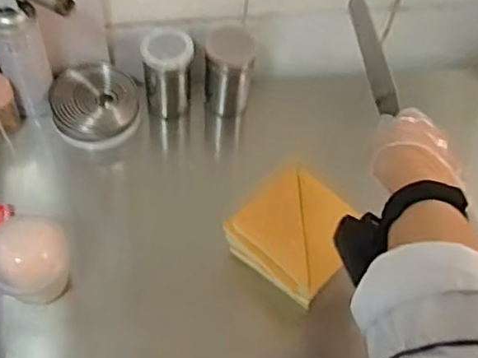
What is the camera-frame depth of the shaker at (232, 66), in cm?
80.3
